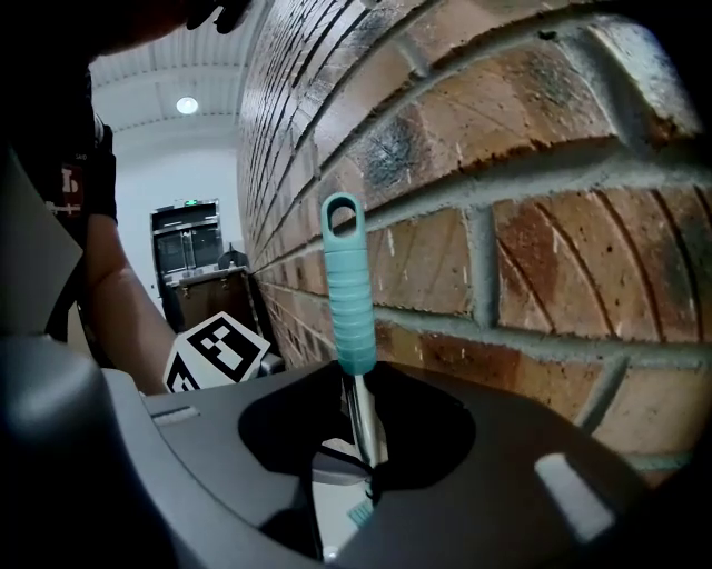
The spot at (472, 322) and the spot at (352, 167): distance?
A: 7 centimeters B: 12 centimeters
B

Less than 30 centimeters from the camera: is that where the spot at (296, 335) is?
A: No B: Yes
A

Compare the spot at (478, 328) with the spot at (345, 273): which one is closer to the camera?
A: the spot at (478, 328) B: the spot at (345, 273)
A

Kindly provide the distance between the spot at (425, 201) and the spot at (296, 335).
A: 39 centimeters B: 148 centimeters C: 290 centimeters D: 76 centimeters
A

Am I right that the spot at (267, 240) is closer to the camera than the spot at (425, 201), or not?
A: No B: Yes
A

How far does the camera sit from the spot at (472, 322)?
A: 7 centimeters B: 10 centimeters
A

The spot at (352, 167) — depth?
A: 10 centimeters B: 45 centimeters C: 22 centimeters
A

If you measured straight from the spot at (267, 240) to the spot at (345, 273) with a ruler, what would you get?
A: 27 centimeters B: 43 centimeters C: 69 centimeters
B

